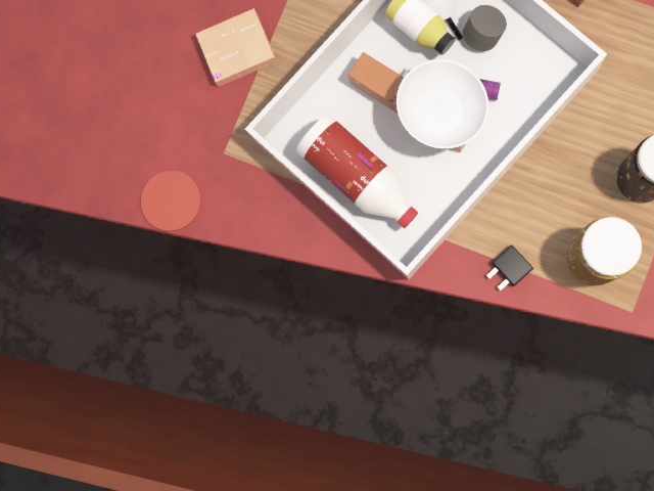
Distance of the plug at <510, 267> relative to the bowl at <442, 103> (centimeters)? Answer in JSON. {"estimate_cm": 24}
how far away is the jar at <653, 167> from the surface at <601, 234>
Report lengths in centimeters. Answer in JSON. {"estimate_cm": 11}
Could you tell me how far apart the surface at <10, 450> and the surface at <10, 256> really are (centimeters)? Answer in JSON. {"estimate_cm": 109}
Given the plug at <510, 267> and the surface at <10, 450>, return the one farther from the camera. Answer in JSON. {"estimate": "plug at <510, 267>"}
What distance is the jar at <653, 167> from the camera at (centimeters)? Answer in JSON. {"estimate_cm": 118}
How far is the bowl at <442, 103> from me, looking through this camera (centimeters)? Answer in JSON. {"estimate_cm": 131}
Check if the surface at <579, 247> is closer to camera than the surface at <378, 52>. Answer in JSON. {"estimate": true}
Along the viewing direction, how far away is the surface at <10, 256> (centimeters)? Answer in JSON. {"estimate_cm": 213}
